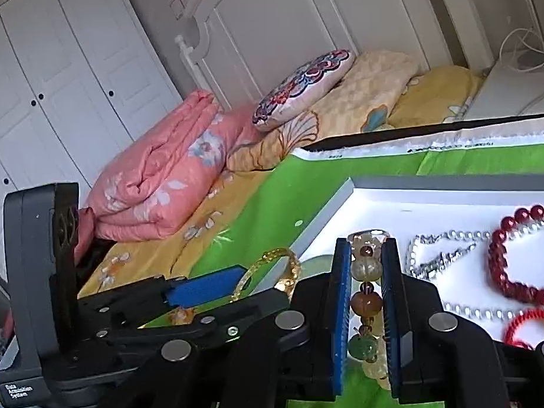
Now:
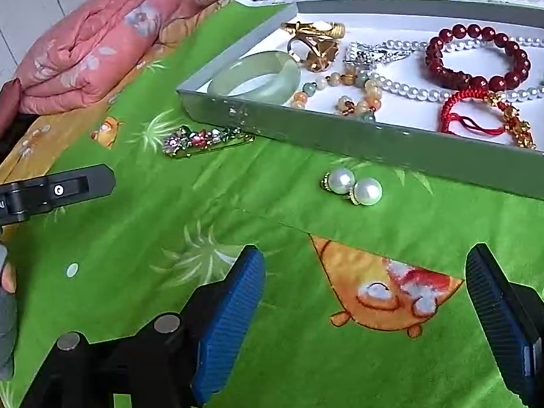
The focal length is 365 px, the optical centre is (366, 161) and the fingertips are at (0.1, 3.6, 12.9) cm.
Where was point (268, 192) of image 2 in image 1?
out of view
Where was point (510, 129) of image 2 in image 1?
out of view
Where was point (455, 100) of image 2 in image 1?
[518, 323]
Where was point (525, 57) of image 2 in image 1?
out of view
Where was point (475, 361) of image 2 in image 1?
out of view
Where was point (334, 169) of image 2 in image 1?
out of view
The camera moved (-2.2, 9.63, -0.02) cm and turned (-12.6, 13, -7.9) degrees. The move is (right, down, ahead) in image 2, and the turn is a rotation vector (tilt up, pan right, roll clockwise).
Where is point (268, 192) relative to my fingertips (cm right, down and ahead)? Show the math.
Same point in image 1: out of view, so can't triangulate
Depth ≈ 20.0 cm
Right of the camera = (x − centre x) × depth / focal length = (268 − 366) × 20.0 / 365 = -5.4 cm
Down from the camera = (y − centre y) × depth / focal length = (192 − 161) × 20.0 / 365 = 1.7 cm
Offset = (right, down, depth) − fingertips = (-5.4, 1.7, 20.0) − (0.1, 3.6, 12.9) = (-5.5, -1.9, 7.1) cm
Between the fingers? no
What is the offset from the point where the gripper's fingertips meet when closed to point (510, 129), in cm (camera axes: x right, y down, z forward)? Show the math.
Same point in image 1: out of view, so can't triangulate
Depth ≈ 19.5 cm
Right of the camera ≈ 8.1 cm
Down from the camera ≈ -1.9 cm
Offset = (right, down, depth) − fingertips = (8.1, -1.9, 19.5) − (0.1, 3.6, 12.9) = (8.0, -5.5, 6.6) cm
Between the fingers? no
